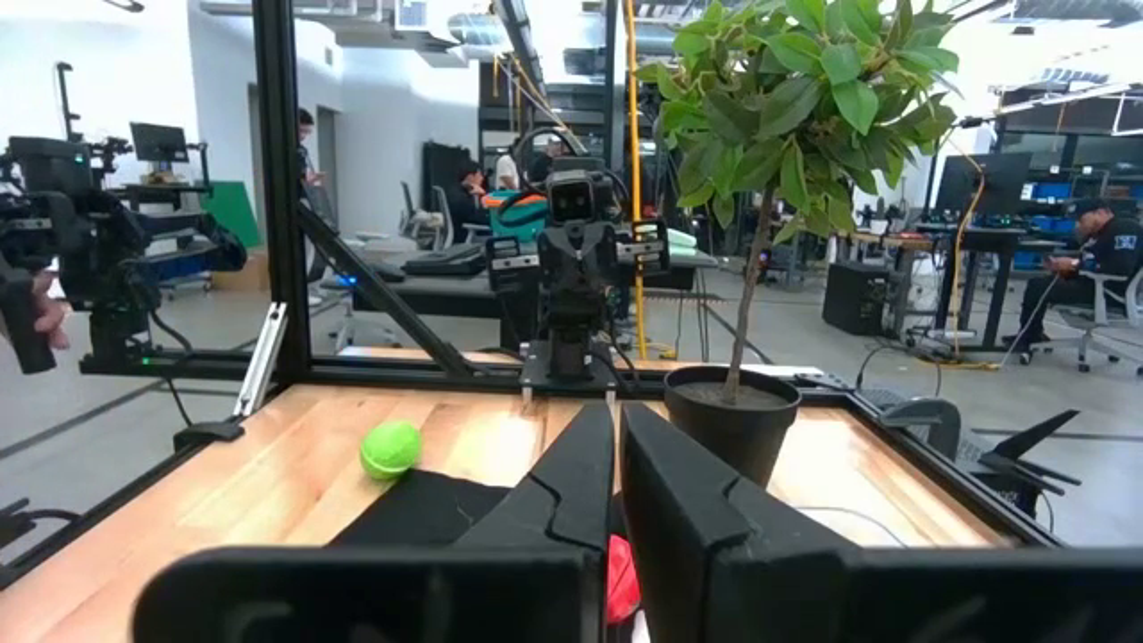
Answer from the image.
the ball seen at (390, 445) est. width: 51 mm
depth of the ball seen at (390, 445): 514 mm
